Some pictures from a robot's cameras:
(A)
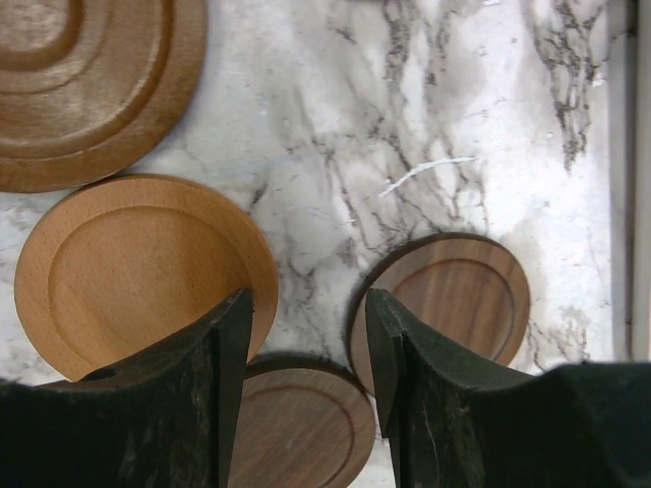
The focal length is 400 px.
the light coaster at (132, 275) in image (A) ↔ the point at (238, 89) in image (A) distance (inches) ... 2.9
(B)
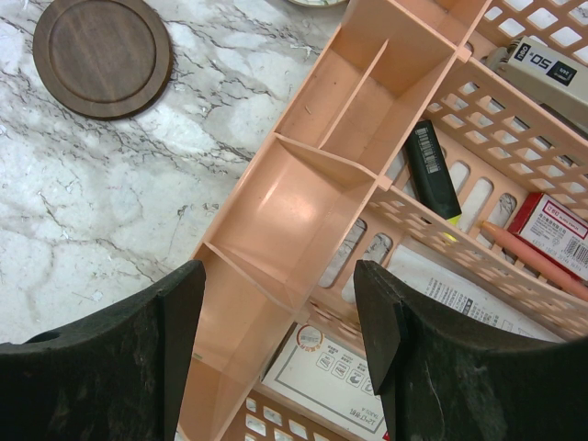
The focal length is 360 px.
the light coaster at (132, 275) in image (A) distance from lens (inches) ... 5.5
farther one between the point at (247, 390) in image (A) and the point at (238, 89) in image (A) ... point at (247, 390) in image (A)
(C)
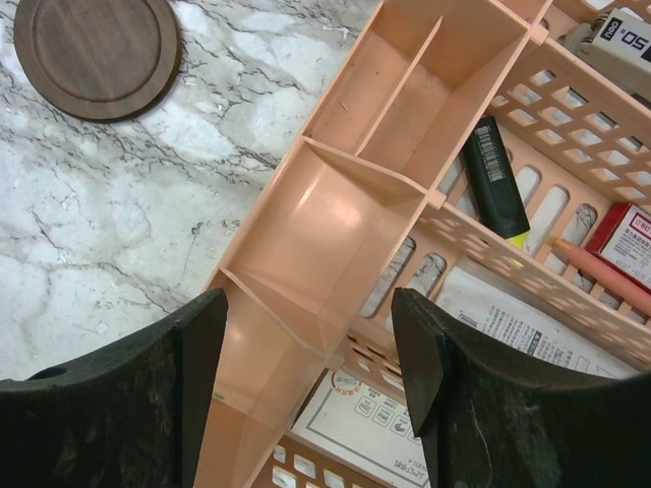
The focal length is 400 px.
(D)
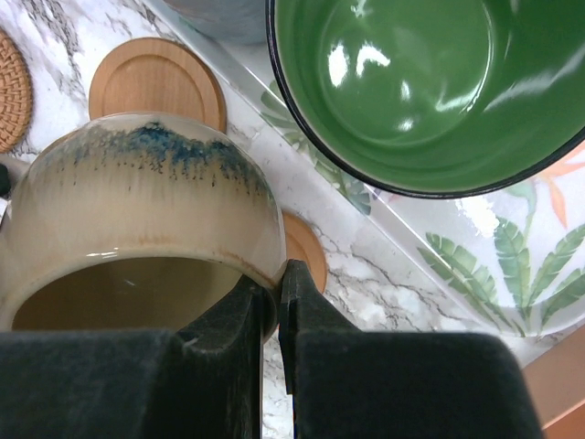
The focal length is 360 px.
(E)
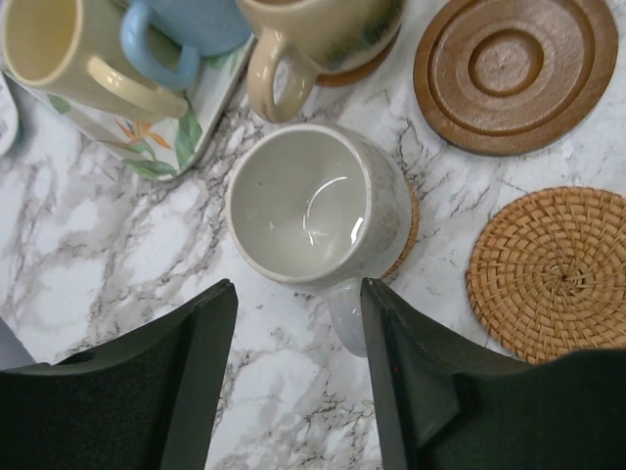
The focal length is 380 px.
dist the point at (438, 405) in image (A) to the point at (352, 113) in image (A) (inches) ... 4.4
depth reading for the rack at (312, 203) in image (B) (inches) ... 9.5
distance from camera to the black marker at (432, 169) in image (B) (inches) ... 10.2
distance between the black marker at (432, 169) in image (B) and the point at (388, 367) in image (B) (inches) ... 7.6
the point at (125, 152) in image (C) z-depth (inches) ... 9.3
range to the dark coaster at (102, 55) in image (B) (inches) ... 9.6
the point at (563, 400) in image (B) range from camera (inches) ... 1.6
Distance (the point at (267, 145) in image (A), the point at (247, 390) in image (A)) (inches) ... 4.0
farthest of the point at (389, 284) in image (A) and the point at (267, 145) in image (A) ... point at (389, 284) in image (A)
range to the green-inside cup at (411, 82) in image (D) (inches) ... 7.6
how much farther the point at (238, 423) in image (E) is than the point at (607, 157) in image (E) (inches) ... 3.5
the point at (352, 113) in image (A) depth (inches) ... 5.8
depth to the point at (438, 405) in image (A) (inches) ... 2.4
